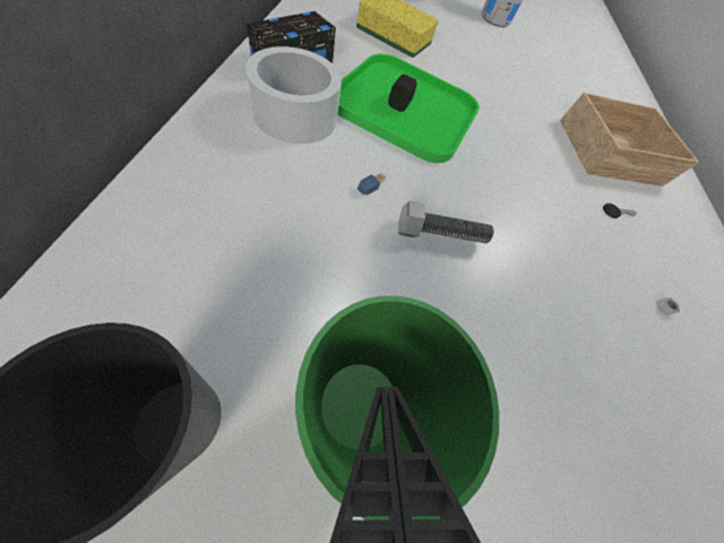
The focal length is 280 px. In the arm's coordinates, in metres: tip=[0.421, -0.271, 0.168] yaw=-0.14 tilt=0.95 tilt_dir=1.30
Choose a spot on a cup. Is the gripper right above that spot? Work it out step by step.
Cup: pixel (423, 377)
Where the gripper would land if lowered vertically: (348, 406)
Offset right in the picture ≈ 0.039 m
Offset up in the picture ≈ 0.015 m
Picture right, in the arm's axes = (cos(yaw), sin(yaw)) = (cos(-0.14), sin(-0.14)) = (0.990, -0.140)
Picture up, in the arm's axes = (-sin(yaw), cos(yaw)) = (0.140, 0.990)
Move = offset right * picture right + offset up * picture up = 0.039 * (0.990, -0.140) + 0.015 * (0.140, 0.990) = (0.041, 0.009) m
Goal = tip + move = (0.421, -0.271) + (0.041, 0.009) = (0.462, -0.262) m
Length of the move = sqrt(0.041^2 + 0.009^2) = 0.042 m
Lined up (within 0.02 m)? 0.042 >= 0.02, so no
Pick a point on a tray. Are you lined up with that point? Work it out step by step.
Tray: pixel (420, 120)
Where the gripper would land if lowered vertically: (348, 406)
Offset right in the picture ≈ 0.089 m
Offset up in the picture ≈ 0.343 m
Picture right, in the arm's axes = (cos(yaw), sin(yaw)) = (cos(-0.14), sin(-0.14)) = (0.990, -0.140)
Picture up, in the arm's axes = (-sin(yaw), cos(yaw)) = (0.140, 0.990)
Move = offset right * picture right + offset up * picture up = 0.089 * (0.990, -0.140) + 0.343 * (0.140, 0.990) = (0.136, 0.327) m
Goal = tip + move = (0.421, -0.271) + (0.136, 0.327) = (0.557, 0.056) m
Length of the move = sqrt(0.136^2 + 0.327^2) = 0.354 m
Lined up (within 0.02 m)? 0.354 >= 0.02, so no
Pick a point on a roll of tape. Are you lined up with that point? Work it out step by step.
Roll of tape: pixel (294, 79)
Where the gripper would land if lowered vertically: (348, 406)
Offset right in the picture ≈ -0.075 m
Offset up in the picture ≈ 0.351 m
Picture right, in the arm's axes = (cos(yaw), sin(yaw)) = (cos(-0.14), sin(-0.14)) = (0.990, -0.140)
Picture up, in the arm's axes = (-sin(yaw), cos(yaw)) = (0.140, 0.990)
Move = offset right * picture right + offset up * picture up = -0.075 * (0.990, -0.140) + 0.351 * (0.140, 0.990) = (-0.025, 0.358) m
Goal = tip + move = (0.421, -0.271) + (-0.025, 0.358) = (0.396, 0.087) m
Length of the move = sqrt((-0.025)^2 + 0.358^2) = 0.359 m
Lined up (within 0.02 m)? 0.359 >= 0.02, so no
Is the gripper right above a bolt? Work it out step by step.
Bolt: pixel (440, 225)
Where the gripper would land if lowered vertically: (348, 406)
Offset right in the picture ≈ 0.083 m
Offset up in the picture ≈ 0.156 m
Picture right, in the arm's axes = (cos(yaw), sin(yaw)) = (cos(-0.14), sin(-0.14)) = (0.990, -0.140)
Picture up, in the arm's axes = (-sin(yaw), cos(yaw)) = (0.140, 0.990)
Move = offset right * picture right + offset up * picture up = 0.083 * (0.990, -0.140) + 0.156 * (0.140, 0.990) = (0.104, 0.143) m
Goal = tip + move = (0.421, -0.271) + (0.104, 0.143) = (0.525, -0.128) m
Length of the move = sqrt(0.104^2 + 0.143^2) = 0.177 m
Lined up (within 0.02 m)? 0.177 >= 0.02, so no
